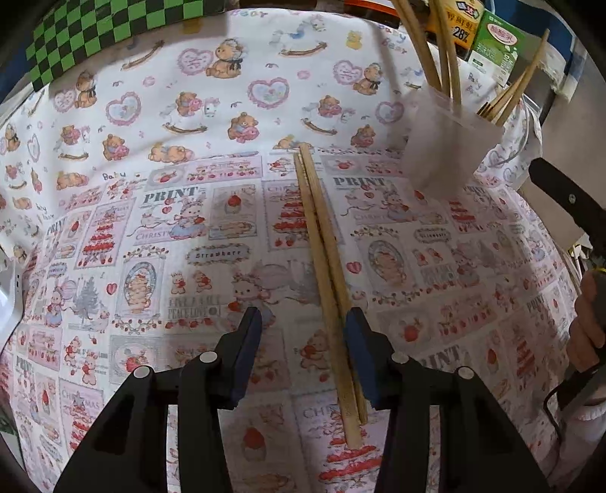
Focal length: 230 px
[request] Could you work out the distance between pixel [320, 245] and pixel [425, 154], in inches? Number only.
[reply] 6
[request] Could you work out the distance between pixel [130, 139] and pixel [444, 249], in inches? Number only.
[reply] 12
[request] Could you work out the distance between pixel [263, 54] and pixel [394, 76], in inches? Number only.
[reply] 5
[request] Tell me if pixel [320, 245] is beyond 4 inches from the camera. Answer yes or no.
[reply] Yes.
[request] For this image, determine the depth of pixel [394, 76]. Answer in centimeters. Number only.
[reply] 17
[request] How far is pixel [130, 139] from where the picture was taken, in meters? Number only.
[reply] 0.15
